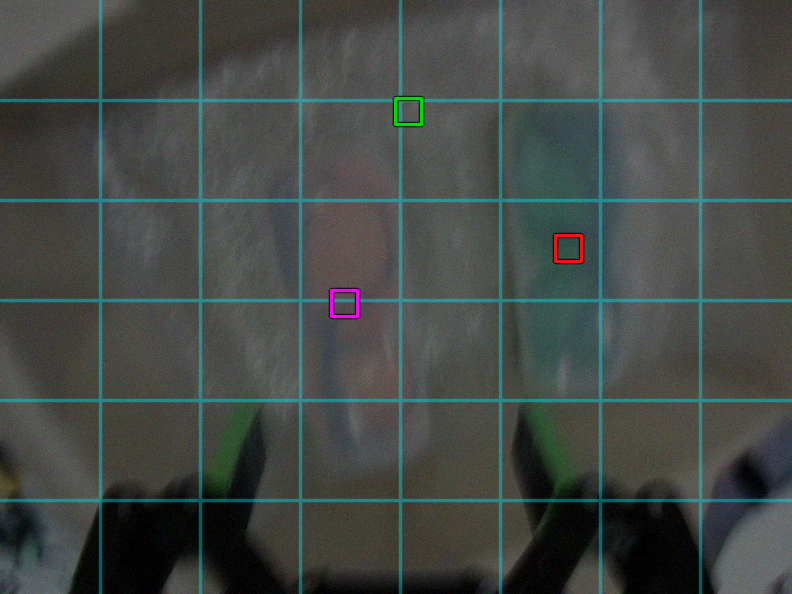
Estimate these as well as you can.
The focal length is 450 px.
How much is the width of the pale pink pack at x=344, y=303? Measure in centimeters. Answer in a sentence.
Edge to edge, the pale pink pack at x=344, y=303 spans 6.6 cm.
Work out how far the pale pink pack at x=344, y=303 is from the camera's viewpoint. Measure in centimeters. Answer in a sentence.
The photo places the pale pink pack at x=344, y=303 at a depth of 22.3 cm.
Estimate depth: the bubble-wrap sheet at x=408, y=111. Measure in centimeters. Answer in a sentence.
In this image, the depth of the bubble-wrap sheet at x=408, y=111 is roughly 19.1 cm.
